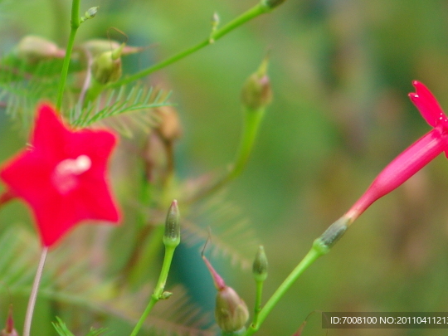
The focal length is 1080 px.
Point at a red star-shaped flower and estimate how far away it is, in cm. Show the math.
Position in the image: (62, 175)
Edges: (49, 105), (71, 228)
Size in the image = sqrt((71 - 49)^2 + (228 - 105)^2) = 125 px
Real size ≈ 1.8 cm
Depth = focal length * real size / size in the image = 1080 * 1.8 / 125 = 15.6 cm
